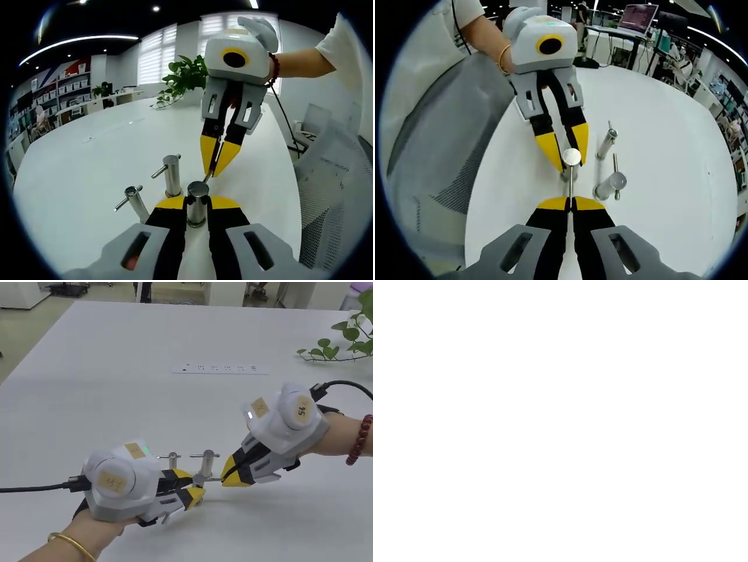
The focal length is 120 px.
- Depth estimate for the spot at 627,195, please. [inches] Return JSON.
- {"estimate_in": 6.4}
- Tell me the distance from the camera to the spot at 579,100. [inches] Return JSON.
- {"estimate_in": 5.7}
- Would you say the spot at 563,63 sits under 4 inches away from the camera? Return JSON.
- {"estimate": false}
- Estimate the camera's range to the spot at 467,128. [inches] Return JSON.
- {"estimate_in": 7.5}
